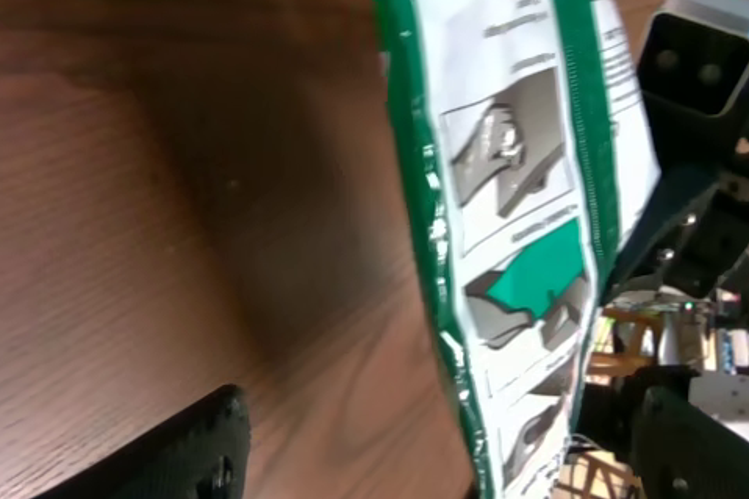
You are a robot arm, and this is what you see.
### So how far away from us is the green packet in this picture (millimetres)? Tell me briefly.
140 mm from the camera.

### Measure the sideways offset of the green packet from the jaws. Measure in millimetres. Tell me briefly.
It's 25 mm to the right.

